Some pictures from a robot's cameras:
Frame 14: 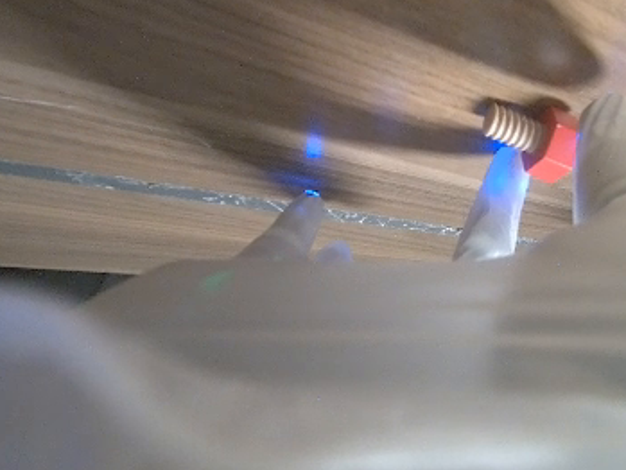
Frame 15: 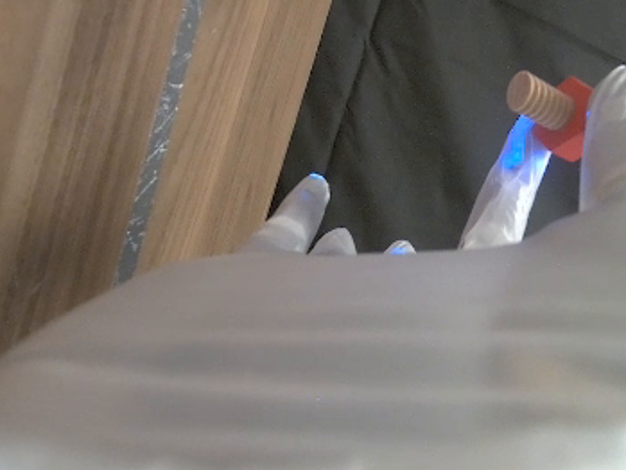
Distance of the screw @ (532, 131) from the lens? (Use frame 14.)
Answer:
~0.128 m
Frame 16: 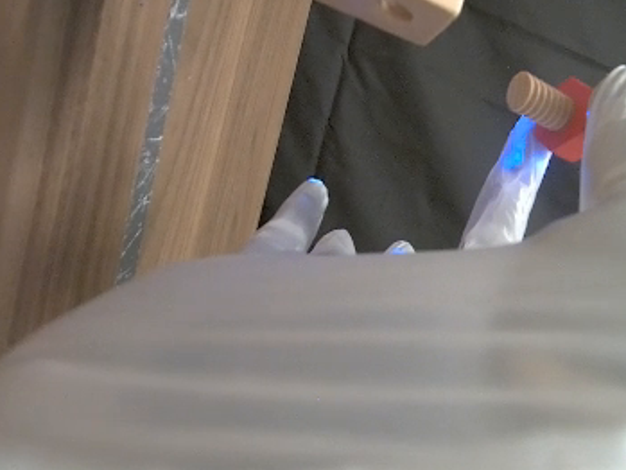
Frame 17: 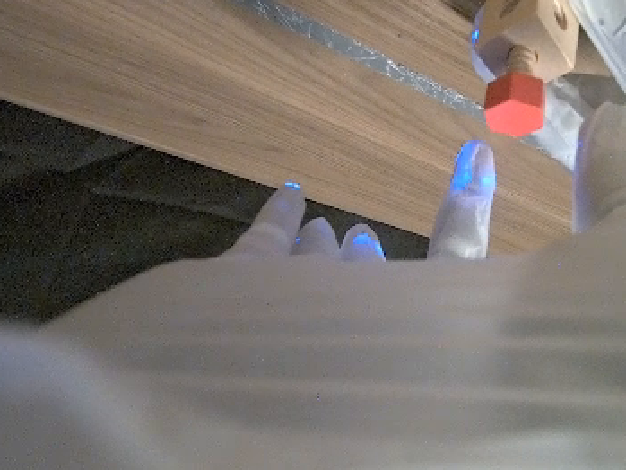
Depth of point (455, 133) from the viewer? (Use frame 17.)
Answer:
~0.376 m
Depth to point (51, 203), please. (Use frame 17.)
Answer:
~0.479 m
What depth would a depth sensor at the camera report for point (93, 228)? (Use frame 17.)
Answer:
~0.482 m
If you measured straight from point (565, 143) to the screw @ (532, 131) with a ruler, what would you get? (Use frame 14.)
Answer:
~0.013 m
